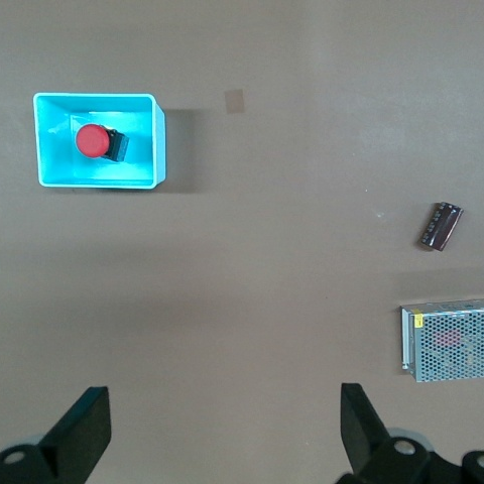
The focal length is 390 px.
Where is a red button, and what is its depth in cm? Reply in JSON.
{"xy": [93, 140], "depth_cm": 45.0}
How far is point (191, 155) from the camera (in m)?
0.525
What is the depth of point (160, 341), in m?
0.571
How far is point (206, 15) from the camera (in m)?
0.494
